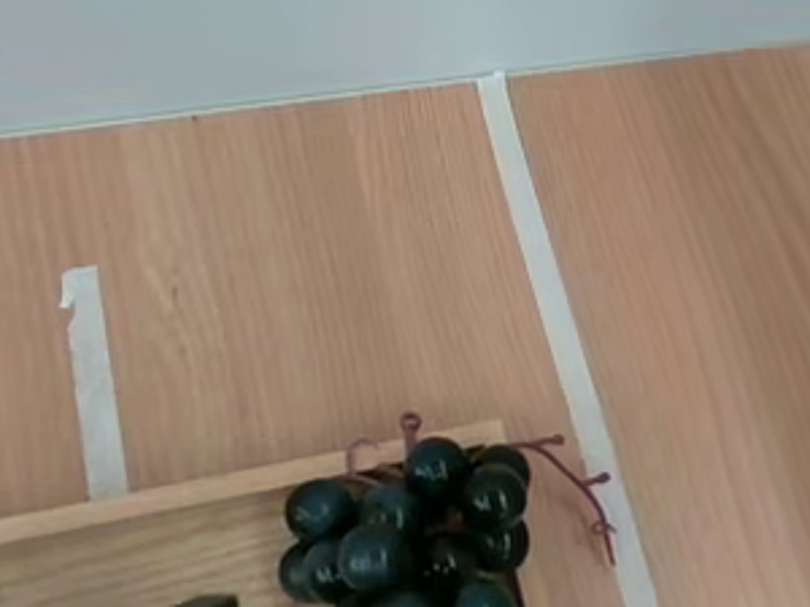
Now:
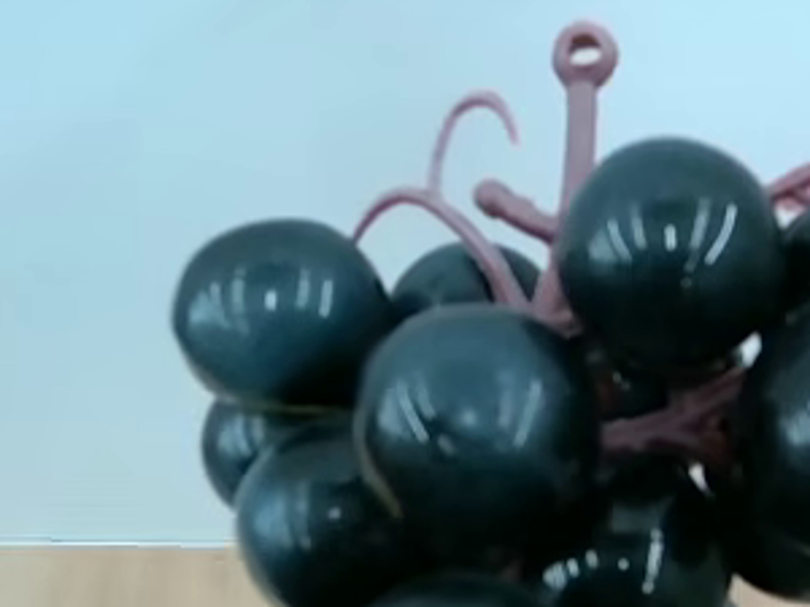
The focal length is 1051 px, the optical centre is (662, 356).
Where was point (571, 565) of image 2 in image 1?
moved
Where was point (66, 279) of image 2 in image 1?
out of view
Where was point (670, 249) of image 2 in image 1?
moved
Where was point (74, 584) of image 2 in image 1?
out of view
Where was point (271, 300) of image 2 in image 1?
moved
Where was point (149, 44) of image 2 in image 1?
out of view
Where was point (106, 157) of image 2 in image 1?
out of view
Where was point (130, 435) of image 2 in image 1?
out of view
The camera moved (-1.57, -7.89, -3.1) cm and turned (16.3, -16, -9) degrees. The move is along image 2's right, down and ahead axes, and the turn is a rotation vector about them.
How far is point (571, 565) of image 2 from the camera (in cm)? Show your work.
Match in image 1: it moved, so can't triangulate
Depth by eye ≈ 9.1 cm
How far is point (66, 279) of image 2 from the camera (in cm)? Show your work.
Match in image 1: out of view, so can't triangulate
Depth by eye ≈ 32.3 cm
